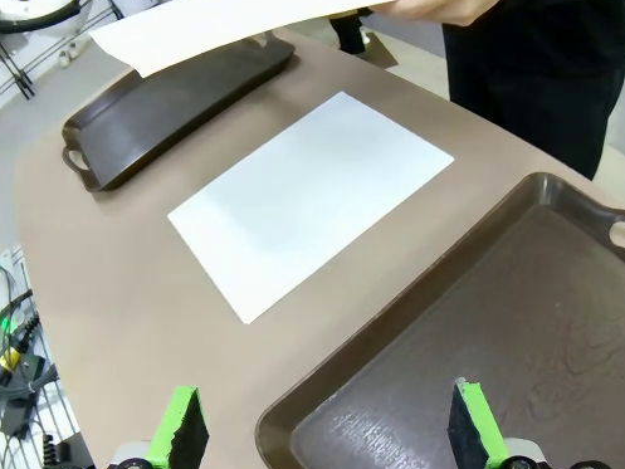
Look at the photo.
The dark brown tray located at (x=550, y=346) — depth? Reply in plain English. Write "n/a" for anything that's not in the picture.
The range from the camera to the dark brown tray located at (x=550, y=346) is 34.8 centimetres.
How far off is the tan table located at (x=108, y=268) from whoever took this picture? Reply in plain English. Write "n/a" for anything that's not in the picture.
Seen from the camera, the tan table located at (x=108, y=268) lies at a depth of 54.8 centimetres.
